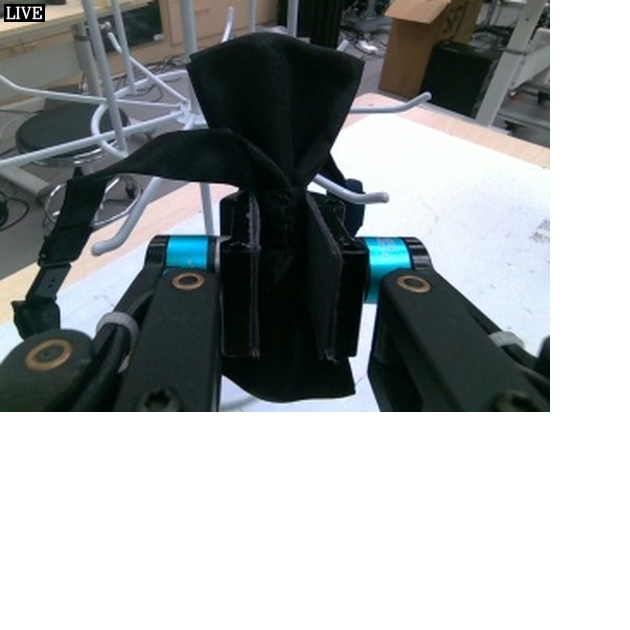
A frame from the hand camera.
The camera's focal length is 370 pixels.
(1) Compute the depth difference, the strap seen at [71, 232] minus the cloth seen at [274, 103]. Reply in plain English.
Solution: Subtracting the depth of the cloth seen at [274, 103] from that of the strap seen at [71, 232] gives 2.6 centimeters.
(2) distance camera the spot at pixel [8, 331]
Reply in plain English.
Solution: The spot at pixel [8, 331] is at a depth of 29.6 centimeters.
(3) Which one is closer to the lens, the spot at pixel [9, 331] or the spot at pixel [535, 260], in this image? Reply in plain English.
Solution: Between the spot at pixel [9, 331] and the spot at pixel [535, 260], the lens is nearest to the spot at pixel [9, 331].
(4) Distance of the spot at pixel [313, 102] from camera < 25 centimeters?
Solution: yes
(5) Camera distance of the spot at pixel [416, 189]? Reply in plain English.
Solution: In camera coordinates, the spot at pixel [416, 189] has a depth of 48.5 centimeters.
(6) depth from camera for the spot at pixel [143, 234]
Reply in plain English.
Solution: The spot at pixel [143, 234] sits 40.5 centimeters from the camera.
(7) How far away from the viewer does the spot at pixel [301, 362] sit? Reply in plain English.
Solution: The spot at pixel [301, 362] lies at roughly 9.0 centimeters from the camera.
